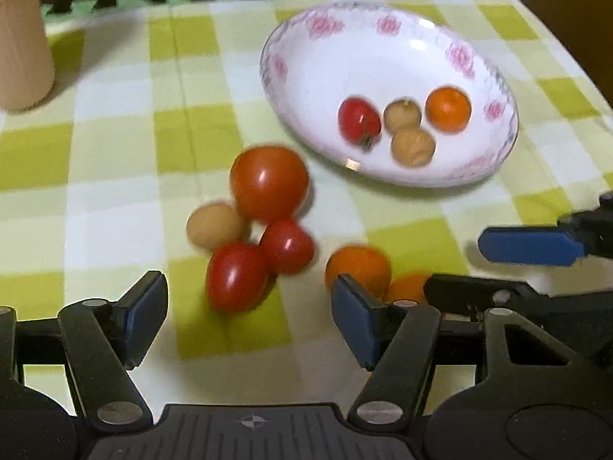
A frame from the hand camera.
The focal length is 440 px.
Q: Left or right: which way does the green-and-white checked cloth @ (29, 159) travel to reach the large red tomato @ (269, 181) in this shot?
A: right
Q: With the green-and-white checked cloth @ (29, 159) as reference, answer right or left: where is the pale brown fruit @ (214, 225) in the image?
A: right
Q: Is the large red tomato @ (269, 181) too wide to be grasped by fingers that can open only to 7 cm? Write 1 for yes and 0 for no.
A: 0
